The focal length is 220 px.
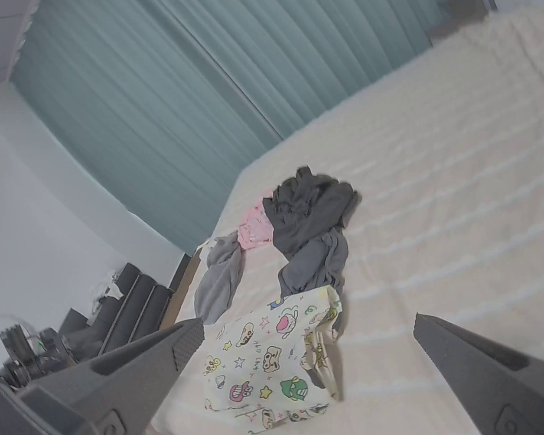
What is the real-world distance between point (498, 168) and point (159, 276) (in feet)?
8.84

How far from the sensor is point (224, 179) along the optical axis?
1978mm

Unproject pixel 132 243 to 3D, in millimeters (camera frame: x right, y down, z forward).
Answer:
(-1487, 278, 2227)

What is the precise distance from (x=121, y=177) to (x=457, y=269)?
257.8 centimetres

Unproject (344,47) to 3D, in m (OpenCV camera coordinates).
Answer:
(0.450, -1.127, 1.200)

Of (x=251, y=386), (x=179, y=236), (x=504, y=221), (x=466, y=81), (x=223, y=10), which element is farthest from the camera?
(x=179, y=236)

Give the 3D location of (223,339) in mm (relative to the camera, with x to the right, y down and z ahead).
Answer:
(-110, 261, 455)

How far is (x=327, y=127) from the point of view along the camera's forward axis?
3.409 ft

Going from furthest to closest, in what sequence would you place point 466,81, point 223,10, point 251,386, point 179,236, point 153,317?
1. point 179,236
2. point 153,317
3. point 223,10
4. point 466,81
5. point 251,386

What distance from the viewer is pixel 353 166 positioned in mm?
646

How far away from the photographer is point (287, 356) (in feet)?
1.07

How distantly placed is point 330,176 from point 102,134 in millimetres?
2147

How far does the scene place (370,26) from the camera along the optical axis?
3.548 feet

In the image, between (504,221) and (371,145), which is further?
(371,145)

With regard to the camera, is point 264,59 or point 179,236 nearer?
point 264,59

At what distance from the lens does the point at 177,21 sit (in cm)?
116.5

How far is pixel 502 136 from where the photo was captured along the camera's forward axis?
12.09 inches

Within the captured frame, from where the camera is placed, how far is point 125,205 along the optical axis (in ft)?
7.44

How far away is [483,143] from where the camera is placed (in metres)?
0.34

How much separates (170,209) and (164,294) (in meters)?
0.86

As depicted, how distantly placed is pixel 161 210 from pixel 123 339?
1.28 m

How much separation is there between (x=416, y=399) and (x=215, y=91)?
5.898ft

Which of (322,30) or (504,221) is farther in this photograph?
(322,30)
